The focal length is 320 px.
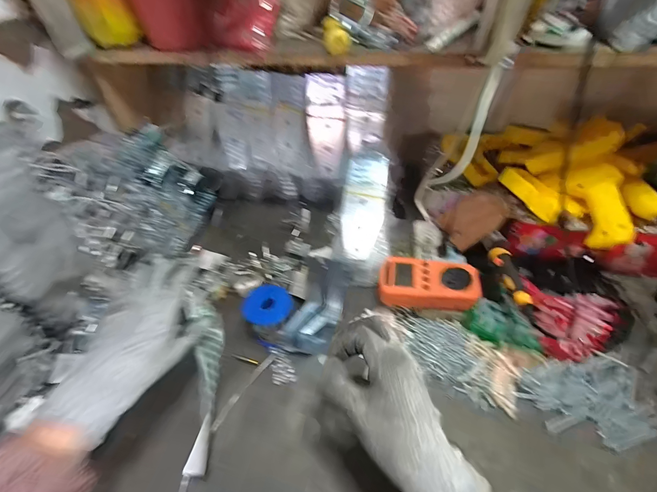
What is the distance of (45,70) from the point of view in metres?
0.440

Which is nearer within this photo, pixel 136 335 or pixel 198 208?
pixel 136 335

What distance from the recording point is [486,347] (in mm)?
410

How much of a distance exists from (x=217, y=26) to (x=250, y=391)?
49.3cm

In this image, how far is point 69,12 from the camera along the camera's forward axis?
42.1 centimetres

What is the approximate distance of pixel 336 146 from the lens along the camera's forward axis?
1.737 ft

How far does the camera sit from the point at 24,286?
0.402m

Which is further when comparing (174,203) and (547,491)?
(174,203)

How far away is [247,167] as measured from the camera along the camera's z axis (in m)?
0.603

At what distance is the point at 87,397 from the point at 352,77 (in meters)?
0.488

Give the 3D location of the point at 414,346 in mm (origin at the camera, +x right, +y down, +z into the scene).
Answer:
(116, 136, 428)

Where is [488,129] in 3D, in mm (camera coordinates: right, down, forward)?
(319, -232, 632)

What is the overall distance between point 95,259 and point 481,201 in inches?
23.50

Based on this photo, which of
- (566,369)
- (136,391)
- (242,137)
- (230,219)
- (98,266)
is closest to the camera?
(136,391)

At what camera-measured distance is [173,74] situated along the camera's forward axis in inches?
22.26

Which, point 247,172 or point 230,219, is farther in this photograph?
point 230,219

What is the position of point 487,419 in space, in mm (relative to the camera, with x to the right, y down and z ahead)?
(183, 200, 366)

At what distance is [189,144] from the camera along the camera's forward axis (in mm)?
594

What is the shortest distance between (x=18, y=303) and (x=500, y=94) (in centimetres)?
82.7

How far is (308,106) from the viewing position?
0.500m

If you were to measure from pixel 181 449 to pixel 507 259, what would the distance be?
1.541ft

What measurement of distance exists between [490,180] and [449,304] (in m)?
0.267

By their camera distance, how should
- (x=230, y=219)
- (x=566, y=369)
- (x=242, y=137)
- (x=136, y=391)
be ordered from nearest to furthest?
(x=136, y=391) < (x=566, y=369) < (x=242, y=137) < (x=230, y=219)
